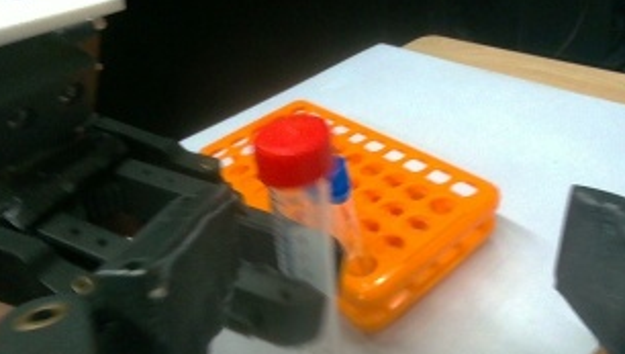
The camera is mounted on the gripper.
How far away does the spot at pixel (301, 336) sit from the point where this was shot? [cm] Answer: 13.1cm
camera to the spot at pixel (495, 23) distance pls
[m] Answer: 1.509m
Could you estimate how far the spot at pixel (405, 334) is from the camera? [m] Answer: 0.264m
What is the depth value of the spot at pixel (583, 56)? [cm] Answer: 142.8cm
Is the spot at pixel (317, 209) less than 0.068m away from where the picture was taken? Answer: no
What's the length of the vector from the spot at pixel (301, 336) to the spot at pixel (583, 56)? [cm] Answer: 165.3cm
